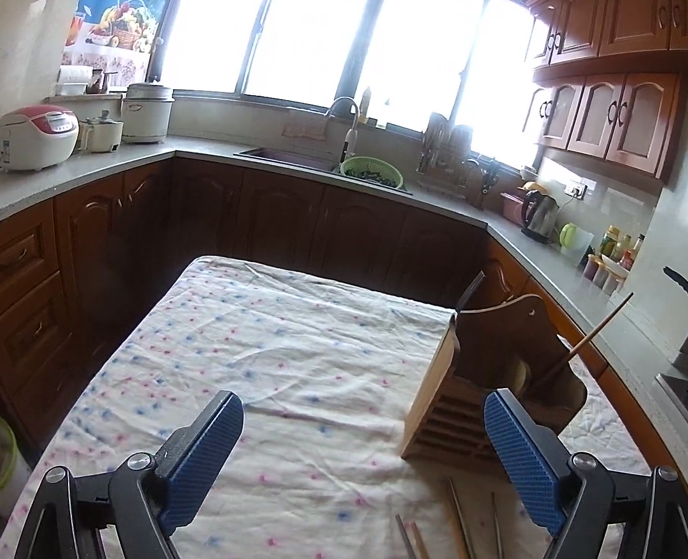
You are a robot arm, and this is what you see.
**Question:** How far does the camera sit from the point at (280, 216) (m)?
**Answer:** 1.42 meters

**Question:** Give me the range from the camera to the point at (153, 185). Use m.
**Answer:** 1.22 meters

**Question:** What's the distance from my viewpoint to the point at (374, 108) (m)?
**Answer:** 1.74 meters

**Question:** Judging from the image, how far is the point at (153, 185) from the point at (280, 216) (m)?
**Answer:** 0.58 meters

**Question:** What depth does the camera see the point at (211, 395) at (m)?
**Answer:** 0.32 meters

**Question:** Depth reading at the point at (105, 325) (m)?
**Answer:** 1.07 meters

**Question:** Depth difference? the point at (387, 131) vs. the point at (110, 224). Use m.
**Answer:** 0.76 meters

